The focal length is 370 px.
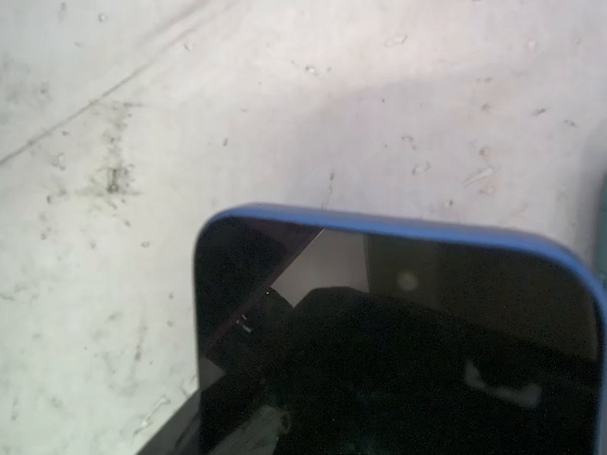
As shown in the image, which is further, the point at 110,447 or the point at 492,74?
the point at 110,447

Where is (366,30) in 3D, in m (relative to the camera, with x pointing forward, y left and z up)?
(0.091, -0.017, 0.049)

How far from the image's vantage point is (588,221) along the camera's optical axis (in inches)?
3.40

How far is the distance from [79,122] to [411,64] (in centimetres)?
9.0

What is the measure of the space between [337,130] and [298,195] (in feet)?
0.063

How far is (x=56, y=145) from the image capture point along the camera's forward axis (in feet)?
0.356

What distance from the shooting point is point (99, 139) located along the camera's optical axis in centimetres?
10.6

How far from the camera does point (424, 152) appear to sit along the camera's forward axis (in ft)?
0.301

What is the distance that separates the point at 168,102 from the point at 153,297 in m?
0.049

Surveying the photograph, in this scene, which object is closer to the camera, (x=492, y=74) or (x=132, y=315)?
(x=492, y=74)

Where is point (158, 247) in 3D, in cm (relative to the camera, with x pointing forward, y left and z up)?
(10.7, 3.8, -0.4)

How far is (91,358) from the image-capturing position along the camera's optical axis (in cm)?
11.3

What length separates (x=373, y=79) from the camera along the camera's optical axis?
92 mm

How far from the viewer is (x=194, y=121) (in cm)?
10.1

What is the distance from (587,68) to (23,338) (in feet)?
0.542

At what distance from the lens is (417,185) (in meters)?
0.093

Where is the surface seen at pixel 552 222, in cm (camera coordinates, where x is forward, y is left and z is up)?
(8.8, -6.5, 0.1)

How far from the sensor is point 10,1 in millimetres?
107

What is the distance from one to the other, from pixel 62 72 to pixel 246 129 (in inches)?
2.05

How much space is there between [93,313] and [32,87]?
6.0 centimetres
